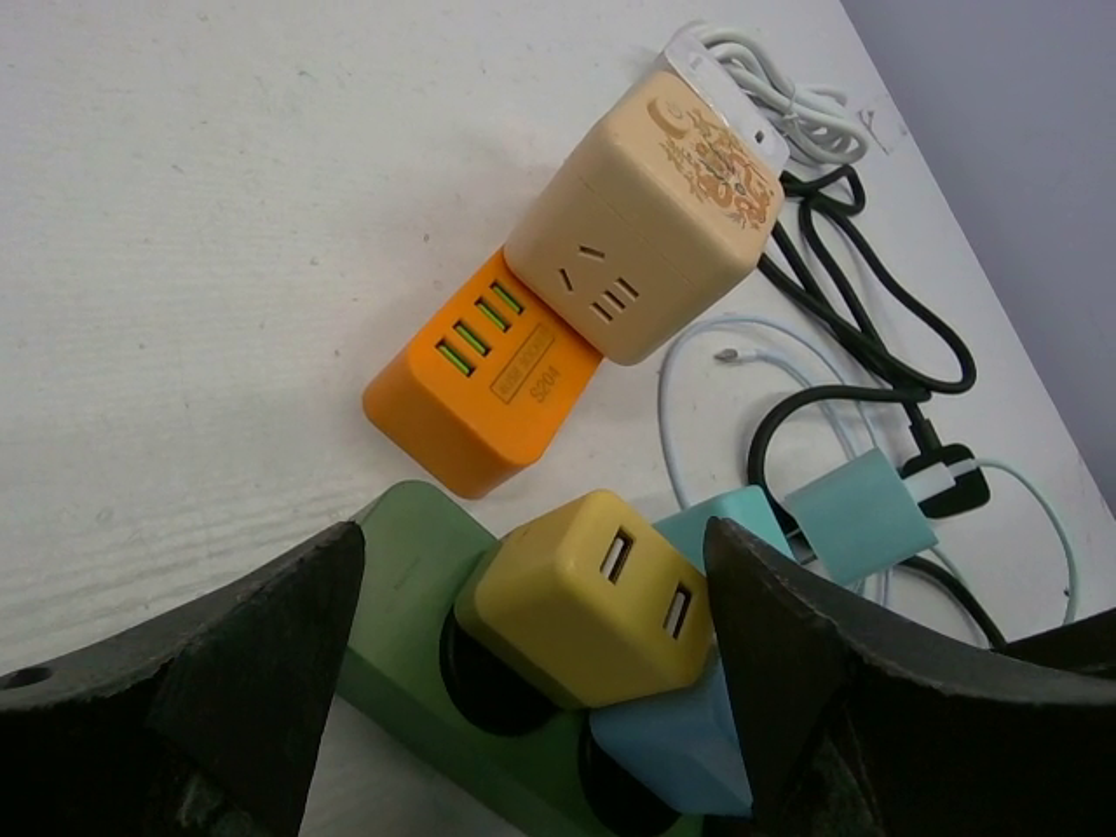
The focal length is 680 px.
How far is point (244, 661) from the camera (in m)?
0.094
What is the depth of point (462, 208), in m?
0.255
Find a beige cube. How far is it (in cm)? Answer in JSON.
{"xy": [646, 218], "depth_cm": 17.7}
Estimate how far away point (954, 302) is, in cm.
52.5
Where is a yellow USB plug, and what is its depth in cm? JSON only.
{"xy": [585, 593], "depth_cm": 12.5}
